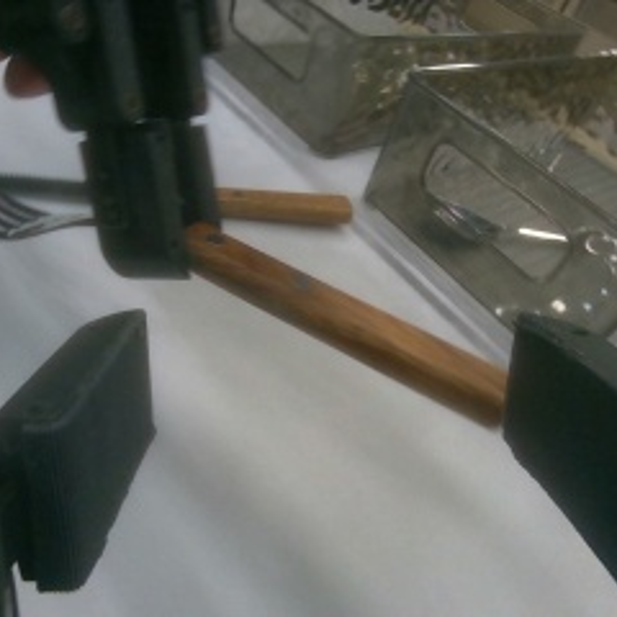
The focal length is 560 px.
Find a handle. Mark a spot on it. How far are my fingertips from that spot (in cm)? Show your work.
Where the fingertips would meet: pixel (321, 341), depth ≈ 11.2 cm
Handle: pixel (366, 332), depth ≈ 14.0 cm
Ahead = object depth - fingertip depth = 14.0 - 11.2 = 2.8 cm
Right of the fingertips ≈ 1.4 cm
Down from the fingertips ≈ 0.0 cm
Total distance = √(ahead² + right² + down²) = √(2.8² + 1.4² + 0.0²) = 3.1 cm
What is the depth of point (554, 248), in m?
0.24
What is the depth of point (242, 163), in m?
0.33
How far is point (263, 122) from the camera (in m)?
0.37
